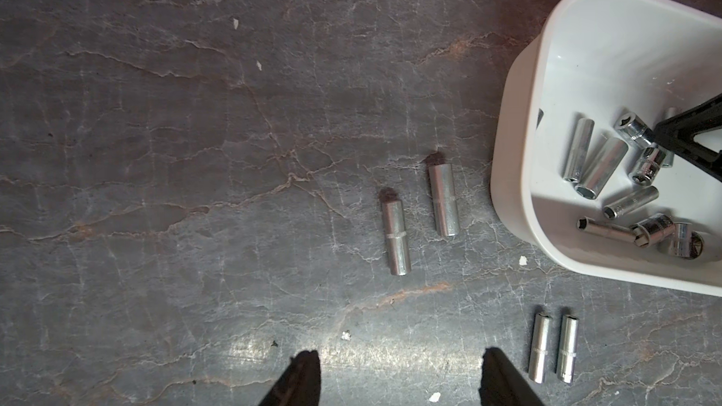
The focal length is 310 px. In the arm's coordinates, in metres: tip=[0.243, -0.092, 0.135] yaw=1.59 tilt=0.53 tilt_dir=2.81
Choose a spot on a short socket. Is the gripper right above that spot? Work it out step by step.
Short socket: at (631, 128)
Spot straight below the gripper: (364, 270)
Offset right in the image ≈ 0.213 m
Offset up in the image ≈ 0.099 m
Image right, in the arm's axes = (cos(yaw), sin(yaw)) = (cos(1.59), sin(1.59)) = (-0.019, 1.000)
Image up, in the arm's axes = (-sin(yaw), cos(yaw)) = (-1.000, -0.019)
Move = offset right · image right + offset up · image up = 0.213 · (-0.019, 1.000) + 0.099 · (-1.000, -0.019) = (-0.103, 0.211) m
Goal = tip + move = (0.243, -0.092) + (-0.103, 0.211) = (0.140, 0.119) m
Distance to move = √((-0.103)² + 0.211²) = 0.235 m
Lined up (within 0.02 m)? 0.235 ≥ 0.02, so no
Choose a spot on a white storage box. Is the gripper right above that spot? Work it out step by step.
White storage box: at (625, 50)
Spot straight below the gripper: (364, 270)
Offset right in the image ≈ 0.195 m
Offset up in the image ≈ 0.150 m
Image right, in the arm's axes = (cos(yaw), sin(yaw)) = (cos(1.59), sin(1.59)) = (-0.019, 1.000)
Image up, in the arm's axes = (-sin(yaw), cos(yaw)) = (-1.000, -0.019)
Move = offset right · image right + offset up · image up = 0.195 · (-0.019, 1.000) + 0.150 · (-1.000, -0.019) = (-0.154, 0.192) m
Goal = tip + move = (0.243, -0.092) + (-0.154, 0.192) = (0.089, 0.100) m
Distance to move = √((-0.154)² + 0.192²) = 0.246 m
Lined up (within 0.02 m)? 0.246 ≥ 0.02, so no
